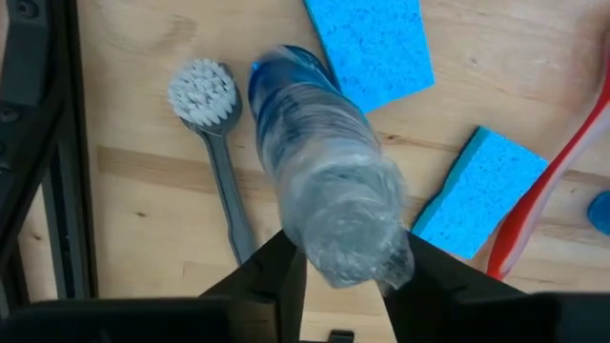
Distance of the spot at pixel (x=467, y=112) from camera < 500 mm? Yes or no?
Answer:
yes
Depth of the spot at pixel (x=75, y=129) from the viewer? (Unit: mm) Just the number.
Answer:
198
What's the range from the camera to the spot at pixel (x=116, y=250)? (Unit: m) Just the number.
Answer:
0.262
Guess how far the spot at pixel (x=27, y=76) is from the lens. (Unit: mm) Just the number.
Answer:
156
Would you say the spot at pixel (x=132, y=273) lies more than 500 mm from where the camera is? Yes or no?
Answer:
no
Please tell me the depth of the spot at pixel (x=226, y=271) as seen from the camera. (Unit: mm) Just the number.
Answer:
281
